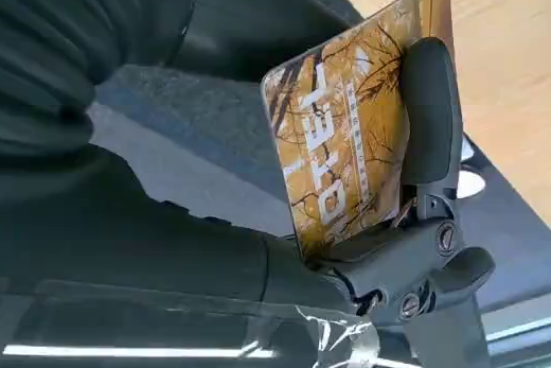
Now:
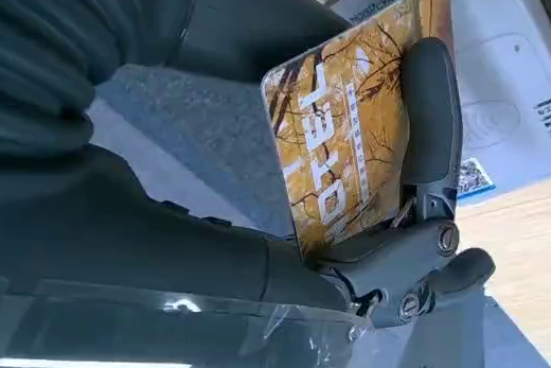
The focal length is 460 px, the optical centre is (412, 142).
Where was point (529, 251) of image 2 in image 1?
[486, 59]
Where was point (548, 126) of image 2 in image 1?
out of view
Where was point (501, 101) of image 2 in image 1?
out of view
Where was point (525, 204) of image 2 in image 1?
out of view
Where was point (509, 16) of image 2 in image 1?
out of view
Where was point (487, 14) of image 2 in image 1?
out of view
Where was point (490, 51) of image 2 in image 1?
out of view
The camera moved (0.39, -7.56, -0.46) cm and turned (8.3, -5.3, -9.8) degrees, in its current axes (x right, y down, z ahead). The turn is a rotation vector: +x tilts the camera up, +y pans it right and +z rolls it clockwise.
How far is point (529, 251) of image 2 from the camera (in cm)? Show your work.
Match in image 1: (486, 59)
Lens distortion: small
With the camera's turn undone = (486, 59) rotated by (-8.3, 5.3, 9.8) degrees = (537, 143)
Disparity in y = 143 − 251 = -108 px
Pixels from centre = 143 − 142 = 1 px
Depth = (focal length × move down − pixels from centre × move ahead) / disparity = (460 × (-7.56) − 1 × (-0.46)) / (-108) = (-3477.6 − (-0.46)) / (-108) = -3477.14 / (-108) = 32.2 cm
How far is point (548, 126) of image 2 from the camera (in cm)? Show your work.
Match in image 1: out of view, so can't triangulate
Depth by eye ≈ 19.7 cm
